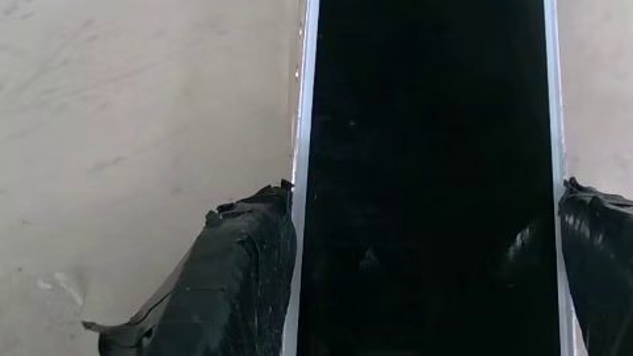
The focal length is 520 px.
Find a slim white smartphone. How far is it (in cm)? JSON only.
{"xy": [428, 196], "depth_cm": 9.8}
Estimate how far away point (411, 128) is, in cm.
10.1
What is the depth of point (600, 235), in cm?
8.3
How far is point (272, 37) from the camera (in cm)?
11.6
